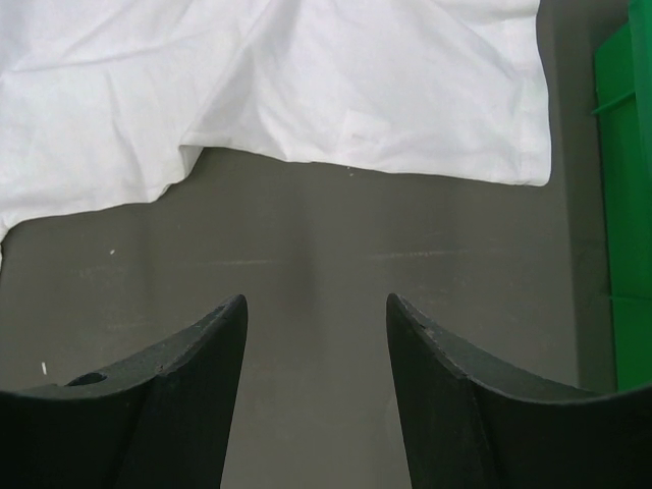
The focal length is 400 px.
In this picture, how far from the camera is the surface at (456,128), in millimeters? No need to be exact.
270 mm
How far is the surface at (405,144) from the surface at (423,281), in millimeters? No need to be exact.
94 mm
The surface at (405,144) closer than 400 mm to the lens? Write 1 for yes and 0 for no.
1
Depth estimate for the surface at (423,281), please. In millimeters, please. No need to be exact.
272 mm
